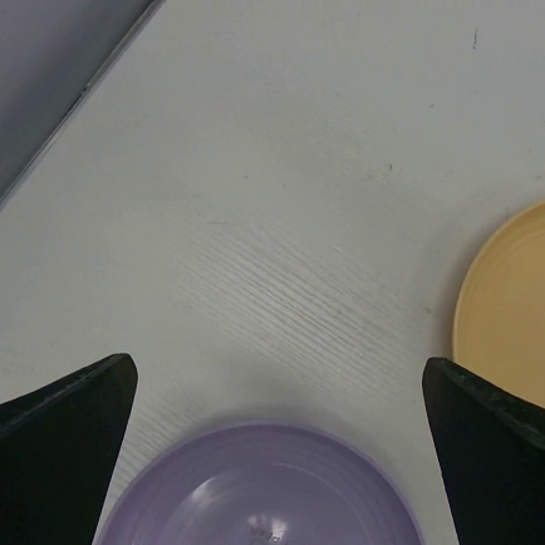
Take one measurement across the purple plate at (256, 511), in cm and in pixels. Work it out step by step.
Real span ≈ 17.6 cm
Opposite edges: (113, 512), (410, 512)
Span in pixels = 410 − 113 = 297 px
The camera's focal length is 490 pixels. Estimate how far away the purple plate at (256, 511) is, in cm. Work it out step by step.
Depth = focal length × real span / span in pixels = 490 × 17.6 / 297 = 29.0 cm
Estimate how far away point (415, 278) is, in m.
0.326
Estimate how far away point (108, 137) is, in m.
0.325
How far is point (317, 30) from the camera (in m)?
0.338
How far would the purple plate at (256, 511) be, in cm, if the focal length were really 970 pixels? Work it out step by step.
Depth = focal length × real span / span in pixels = 970 × 17.6 / 297 = 57.5 cm
